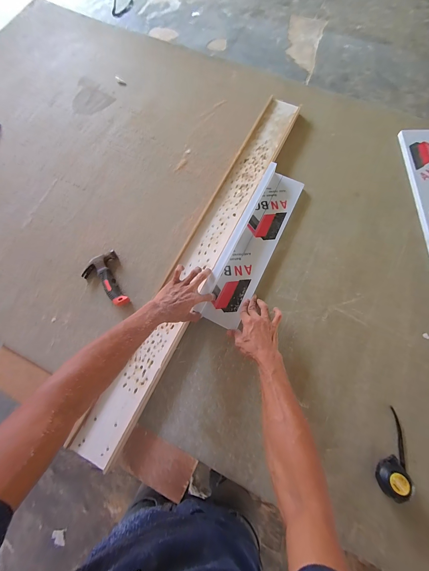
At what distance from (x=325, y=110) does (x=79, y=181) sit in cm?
84.4

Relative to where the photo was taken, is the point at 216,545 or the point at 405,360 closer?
the point at 216,545

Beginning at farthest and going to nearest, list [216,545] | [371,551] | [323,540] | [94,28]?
[94,28] > [371,551] > [216,545] > [323,540]

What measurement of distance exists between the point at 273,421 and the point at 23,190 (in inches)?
36.45

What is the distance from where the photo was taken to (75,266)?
0.686m

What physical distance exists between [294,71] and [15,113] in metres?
1.979

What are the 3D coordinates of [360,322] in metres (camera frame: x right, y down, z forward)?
(0.374, 0.095, 0.630)

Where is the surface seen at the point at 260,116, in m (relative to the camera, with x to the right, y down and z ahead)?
(0.151, -0.553, 0.804)

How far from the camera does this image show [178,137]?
2.688ft

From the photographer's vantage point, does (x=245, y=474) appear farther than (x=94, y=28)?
No

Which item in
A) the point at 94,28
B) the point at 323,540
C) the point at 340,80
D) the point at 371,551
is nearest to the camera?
the point at 323,540

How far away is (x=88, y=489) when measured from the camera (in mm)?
1149

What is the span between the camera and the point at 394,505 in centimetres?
49.3

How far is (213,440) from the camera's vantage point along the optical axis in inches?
21.76

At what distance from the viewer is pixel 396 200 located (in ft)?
2.389

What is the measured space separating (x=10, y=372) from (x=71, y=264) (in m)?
0.303

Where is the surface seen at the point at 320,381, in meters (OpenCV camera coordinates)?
(0.252, 0.227, 0.585)

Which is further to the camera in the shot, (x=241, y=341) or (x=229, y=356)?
(x=229, y=356)

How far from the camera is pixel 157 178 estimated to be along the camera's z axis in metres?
0.770

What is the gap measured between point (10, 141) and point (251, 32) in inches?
88.71

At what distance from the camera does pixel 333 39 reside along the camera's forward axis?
1.937 meters

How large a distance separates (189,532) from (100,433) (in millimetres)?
278

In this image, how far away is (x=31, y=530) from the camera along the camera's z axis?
1092 mm
